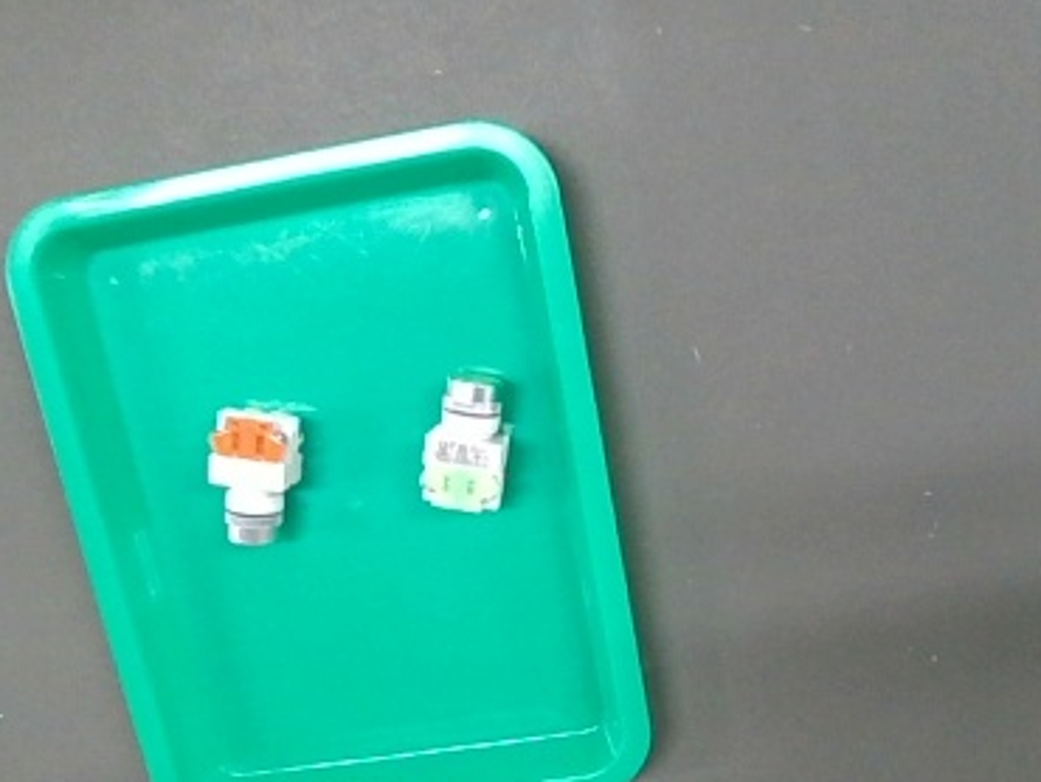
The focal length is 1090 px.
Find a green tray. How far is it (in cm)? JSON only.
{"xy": [409, 659], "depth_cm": 57.4}
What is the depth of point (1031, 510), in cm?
53.3
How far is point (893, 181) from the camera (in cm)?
49.9
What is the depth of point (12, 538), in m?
0.571
